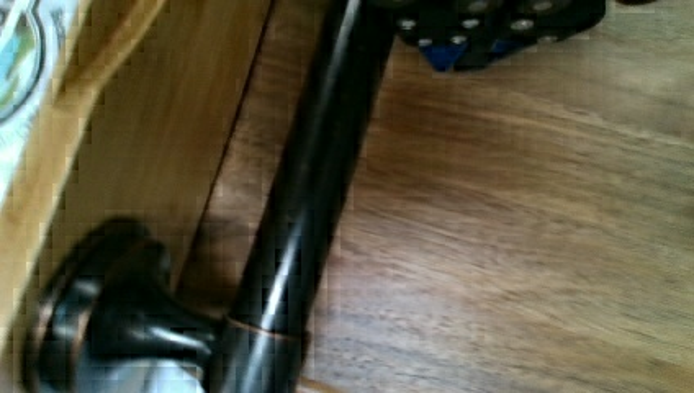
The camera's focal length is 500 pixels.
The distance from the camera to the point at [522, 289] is 20cm.
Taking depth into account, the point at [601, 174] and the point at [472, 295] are 7cm apart.
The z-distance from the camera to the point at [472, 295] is 20cm.
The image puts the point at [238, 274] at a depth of 20cm.
